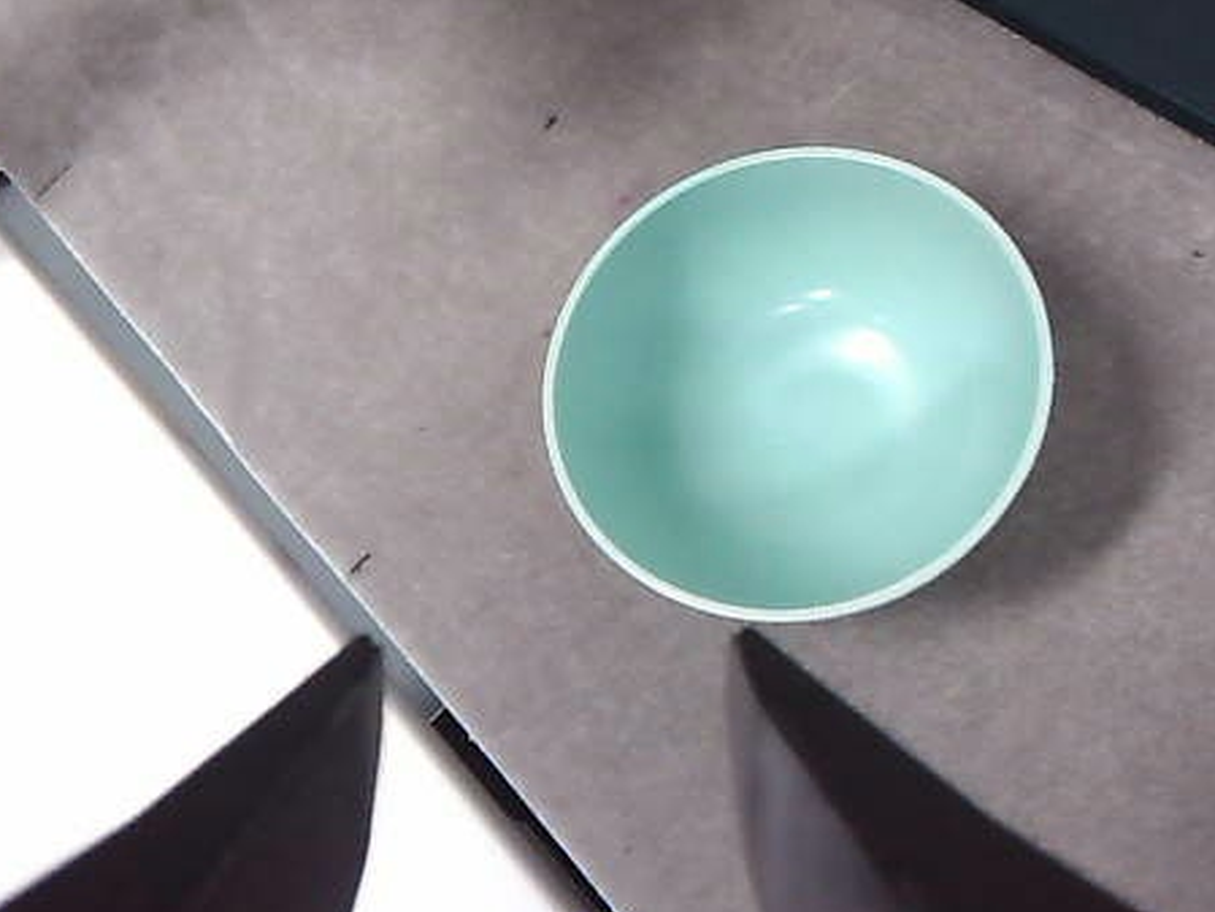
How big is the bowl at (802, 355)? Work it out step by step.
True size ≈ 12.6 cm
Edges: (545, 384), (1051, 384)
Size in the image = 1051 − 545 = 506 px
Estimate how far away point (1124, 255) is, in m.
0.33
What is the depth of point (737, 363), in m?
0.35
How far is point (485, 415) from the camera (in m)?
0.38
